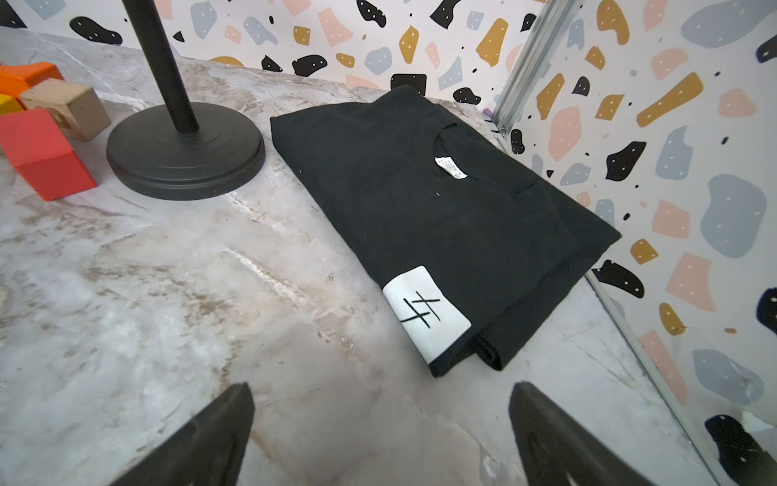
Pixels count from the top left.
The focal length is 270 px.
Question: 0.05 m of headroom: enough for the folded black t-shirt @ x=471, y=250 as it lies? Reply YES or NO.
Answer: YES

